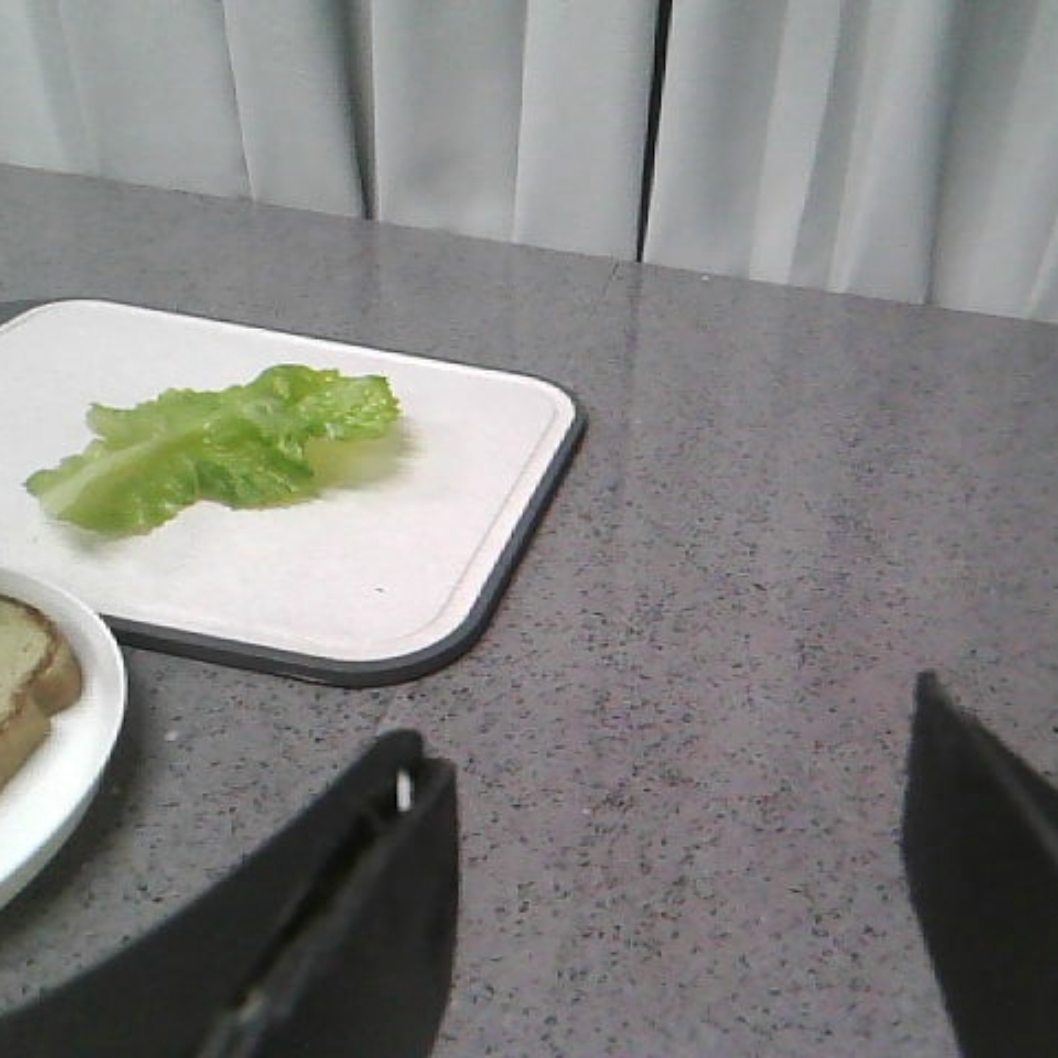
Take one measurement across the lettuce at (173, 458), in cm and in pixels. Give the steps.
True size ≈ 14.8 cm
Endpoints: (30, 490), (400, 410)
Apparent size = √((400 - 30)² + (490 - 410)²) = 379 px
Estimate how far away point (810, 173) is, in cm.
70.8
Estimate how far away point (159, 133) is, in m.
0.764
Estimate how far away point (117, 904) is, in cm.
30.2
